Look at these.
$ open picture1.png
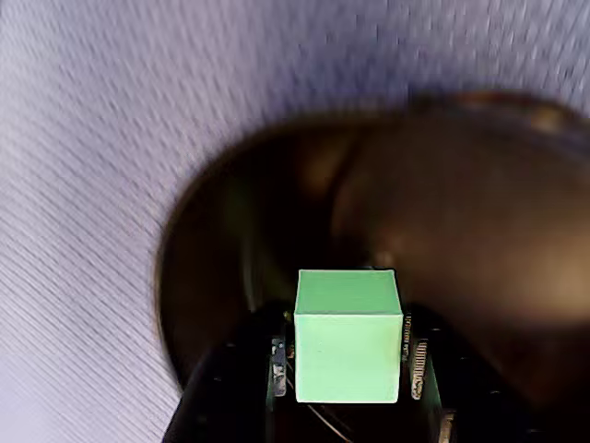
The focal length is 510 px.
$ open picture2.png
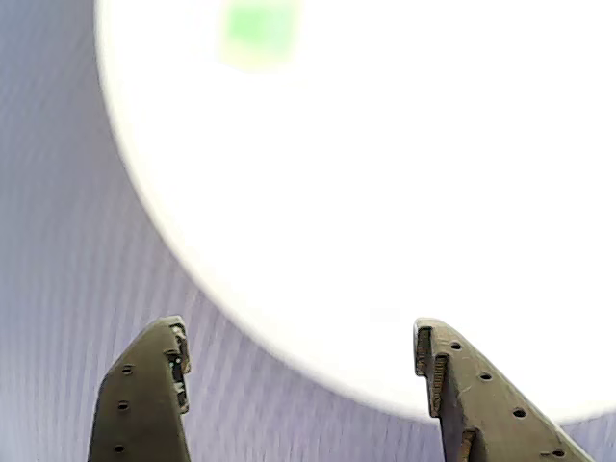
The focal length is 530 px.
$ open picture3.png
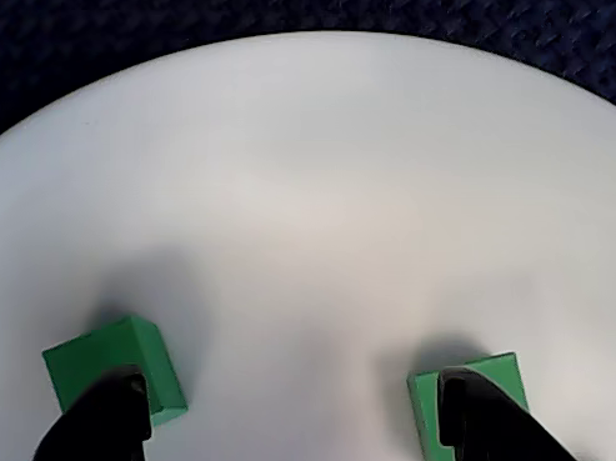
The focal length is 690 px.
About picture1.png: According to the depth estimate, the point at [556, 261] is 18.7 cm from the camera.
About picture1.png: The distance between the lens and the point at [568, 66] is 16.4 cm.
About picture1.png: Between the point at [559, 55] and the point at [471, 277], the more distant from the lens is the point at [471, 277].
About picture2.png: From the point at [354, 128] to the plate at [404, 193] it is 3.1 cm.
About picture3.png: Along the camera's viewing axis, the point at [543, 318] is 14.8 cm out.
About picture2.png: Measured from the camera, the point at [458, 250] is 20.0 cm away.
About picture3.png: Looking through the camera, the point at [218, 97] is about 14.0 cm away.
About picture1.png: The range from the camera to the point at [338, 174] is 20.8 cm.
